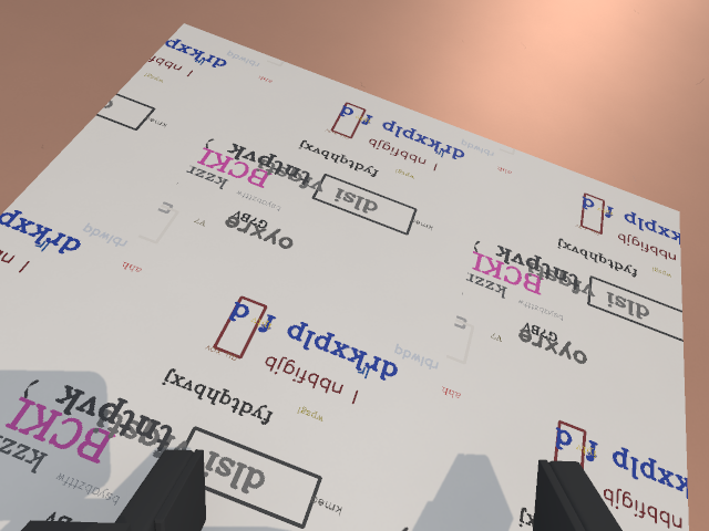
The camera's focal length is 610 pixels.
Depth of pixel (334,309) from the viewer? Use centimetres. 18.0 centimetres.
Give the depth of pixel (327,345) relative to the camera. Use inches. 6.8 inches.
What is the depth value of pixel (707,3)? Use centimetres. 35.0 centimetres.
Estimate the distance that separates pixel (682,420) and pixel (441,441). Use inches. 3.1 inches.
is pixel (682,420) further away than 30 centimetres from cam No.
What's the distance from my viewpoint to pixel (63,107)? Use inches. 8.0 inches.
